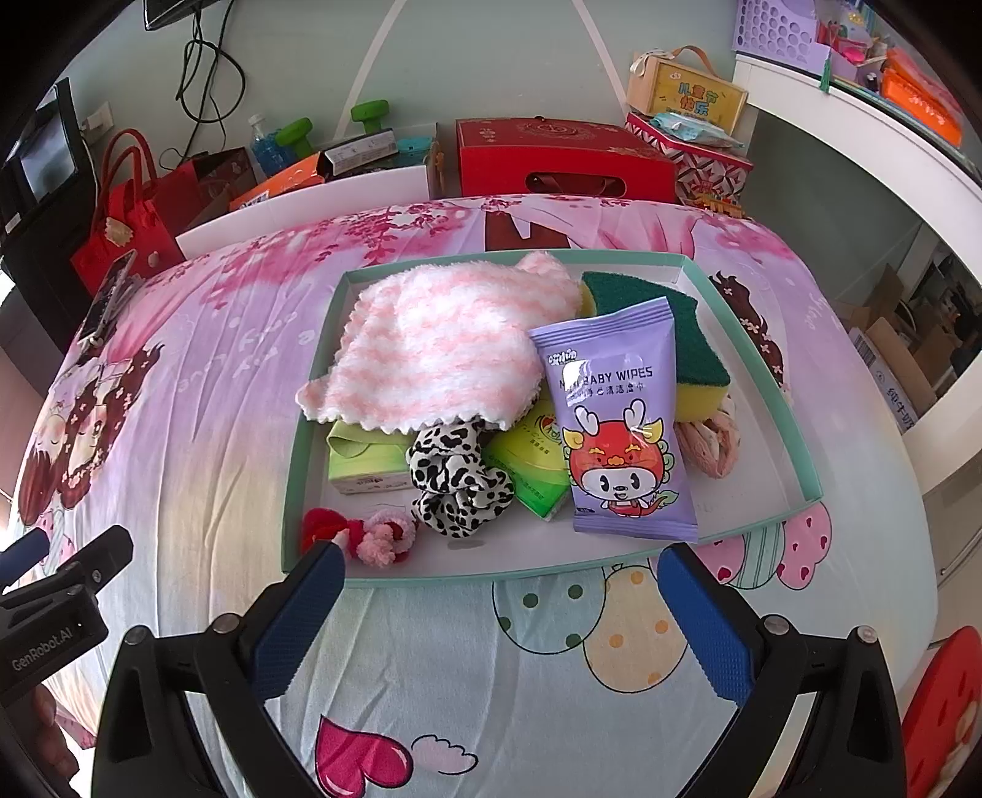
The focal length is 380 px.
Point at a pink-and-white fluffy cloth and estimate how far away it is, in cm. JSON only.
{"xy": [442, 344], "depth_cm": 18.1}
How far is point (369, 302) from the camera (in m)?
0.24
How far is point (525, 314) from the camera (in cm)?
16.7
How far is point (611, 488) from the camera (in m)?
0.15
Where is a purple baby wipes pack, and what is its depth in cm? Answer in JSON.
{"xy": [614, 418], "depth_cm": 14.4}
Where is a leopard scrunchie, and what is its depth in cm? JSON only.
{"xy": [458, 485], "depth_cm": 15.6}
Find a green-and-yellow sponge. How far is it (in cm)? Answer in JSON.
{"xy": [684, 344], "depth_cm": 16.4}
